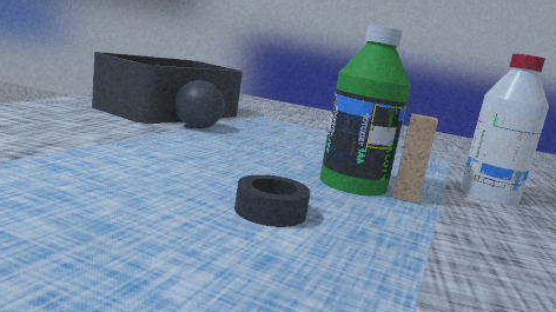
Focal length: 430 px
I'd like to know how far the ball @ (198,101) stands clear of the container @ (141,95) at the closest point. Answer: 5 millimeters.
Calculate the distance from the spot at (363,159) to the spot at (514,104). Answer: 163 millimeters.
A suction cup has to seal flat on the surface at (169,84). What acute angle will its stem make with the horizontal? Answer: 0 degrees.
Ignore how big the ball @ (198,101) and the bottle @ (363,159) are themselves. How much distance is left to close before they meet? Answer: 159 millimeters.
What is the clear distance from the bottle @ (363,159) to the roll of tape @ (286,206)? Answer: 66 millimeters.
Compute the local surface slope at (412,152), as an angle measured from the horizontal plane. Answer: 90 degrees.
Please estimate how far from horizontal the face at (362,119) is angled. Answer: 90 degrees.
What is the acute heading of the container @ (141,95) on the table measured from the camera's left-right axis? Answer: 58 degrees.
